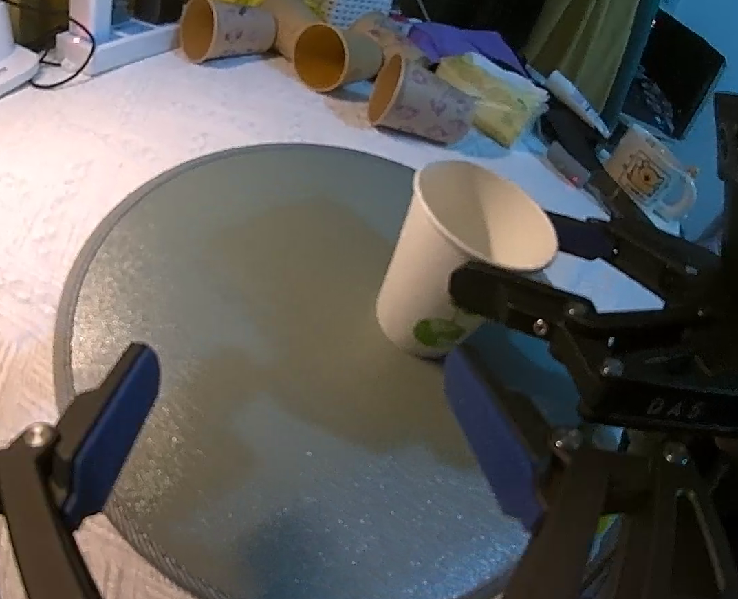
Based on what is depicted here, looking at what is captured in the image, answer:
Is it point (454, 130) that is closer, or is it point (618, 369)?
point (618, 369)

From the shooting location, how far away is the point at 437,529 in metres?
0.170

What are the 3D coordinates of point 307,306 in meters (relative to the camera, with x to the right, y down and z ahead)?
(-0.032, 0.004, 0.217)

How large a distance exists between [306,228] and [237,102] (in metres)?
0.164

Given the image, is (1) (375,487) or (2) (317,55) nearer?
(1) (375,487)

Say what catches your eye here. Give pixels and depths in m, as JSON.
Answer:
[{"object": "mug", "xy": [646, 172], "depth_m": 0.439}, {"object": "mat", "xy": [233, 278], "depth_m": 0.209}]

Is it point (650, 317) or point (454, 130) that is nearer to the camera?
point (650, 317)

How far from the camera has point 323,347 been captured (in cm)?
20.5

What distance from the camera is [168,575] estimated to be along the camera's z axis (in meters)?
0.120

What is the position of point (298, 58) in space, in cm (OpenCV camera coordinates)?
(-6.5, -24.4, 37.2)

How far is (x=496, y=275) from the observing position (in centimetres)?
15.0

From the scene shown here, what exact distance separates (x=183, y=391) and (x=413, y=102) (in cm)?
29.0

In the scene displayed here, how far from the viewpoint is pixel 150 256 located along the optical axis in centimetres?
19.7

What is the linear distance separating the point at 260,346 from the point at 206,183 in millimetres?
119

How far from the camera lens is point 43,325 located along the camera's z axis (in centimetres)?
15.3

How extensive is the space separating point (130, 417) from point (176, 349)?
0.301 ft

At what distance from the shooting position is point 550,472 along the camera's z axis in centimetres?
7.5

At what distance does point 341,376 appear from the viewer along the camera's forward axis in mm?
200
